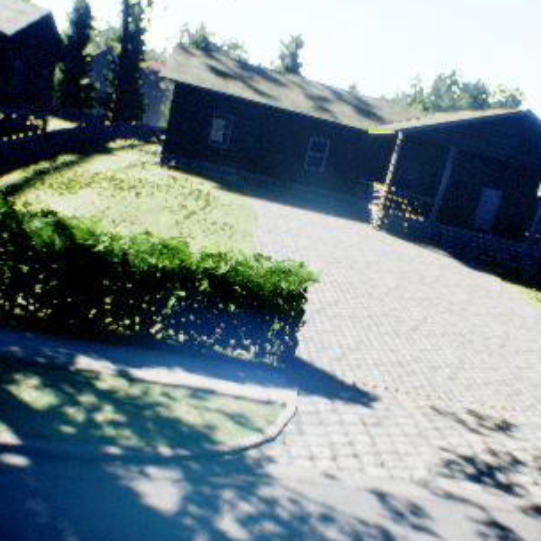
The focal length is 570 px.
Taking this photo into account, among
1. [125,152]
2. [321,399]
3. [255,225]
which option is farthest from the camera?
[125,152]

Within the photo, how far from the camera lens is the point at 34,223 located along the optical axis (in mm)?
9657

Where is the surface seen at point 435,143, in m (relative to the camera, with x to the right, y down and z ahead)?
(7.46, -5.75, 25.62)

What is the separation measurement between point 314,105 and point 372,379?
2112 centimetres

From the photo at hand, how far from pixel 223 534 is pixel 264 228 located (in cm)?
1549

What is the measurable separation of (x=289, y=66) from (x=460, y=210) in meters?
35.2

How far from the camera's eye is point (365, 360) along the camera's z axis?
11.7 metres

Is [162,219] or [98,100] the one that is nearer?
[162,219]

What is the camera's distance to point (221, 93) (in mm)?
27120

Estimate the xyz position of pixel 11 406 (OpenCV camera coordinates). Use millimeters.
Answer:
(-3143, 1658, 7023)

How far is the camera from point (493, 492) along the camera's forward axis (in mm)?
7690

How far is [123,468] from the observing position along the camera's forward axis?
6.45m

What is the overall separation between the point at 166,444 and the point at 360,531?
2.51 m

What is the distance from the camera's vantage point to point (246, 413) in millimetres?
8190

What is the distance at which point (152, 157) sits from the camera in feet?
118

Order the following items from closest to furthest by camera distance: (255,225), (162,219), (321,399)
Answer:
1. (321,399)
2. (162,219)
3. (255,225)

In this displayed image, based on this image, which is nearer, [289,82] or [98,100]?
[289,82]

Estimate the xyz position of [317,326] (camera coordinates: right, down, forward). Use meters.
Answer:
(1.08, 1.26, 12.83)

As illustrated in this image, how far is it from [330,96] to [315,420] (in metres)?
26.0

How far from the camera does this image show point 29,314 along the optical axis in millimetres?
10309

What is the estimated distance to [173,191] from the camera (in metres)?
21.5

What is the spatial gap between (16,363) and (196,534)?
4005 mm

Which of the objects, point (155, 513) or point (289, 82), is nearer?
point (155, 513)
